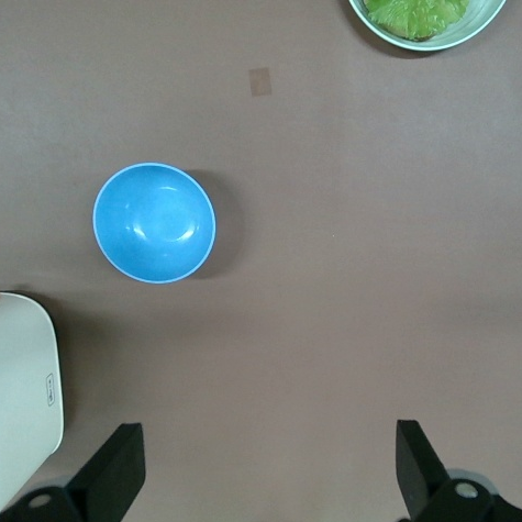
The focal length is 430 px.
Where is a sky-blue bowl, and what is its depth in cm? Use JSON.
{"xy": [153, 211], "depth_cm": 51.2}
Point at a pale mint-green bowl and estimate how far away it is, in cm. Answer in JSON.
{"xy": [463, 33], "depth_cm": 47.4}
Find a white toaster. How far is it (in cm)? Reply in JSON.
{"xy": [3, 406], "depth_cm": 44.3}
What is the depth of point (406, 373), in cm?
58.0
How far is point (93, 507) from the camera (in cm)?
11.4
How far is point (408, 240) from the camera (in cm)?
54.2
